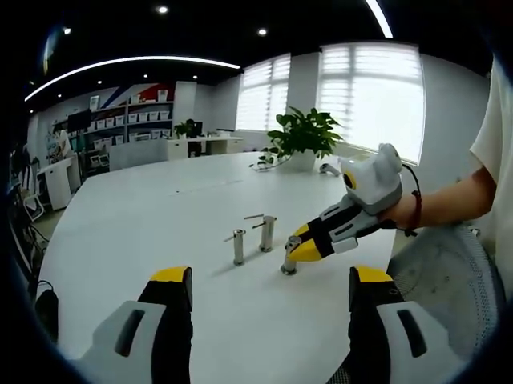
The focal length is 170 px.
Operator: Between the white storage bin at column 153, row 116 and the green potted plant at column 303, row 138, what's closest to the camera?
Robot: The green potted plant is the nearer one.
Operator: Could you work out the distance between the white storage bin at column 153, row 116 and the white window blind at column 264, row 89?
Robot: It's about 329.4 centimeters.
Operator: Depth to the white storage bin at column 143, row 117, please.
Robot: The depth is 352.5 centimeters.
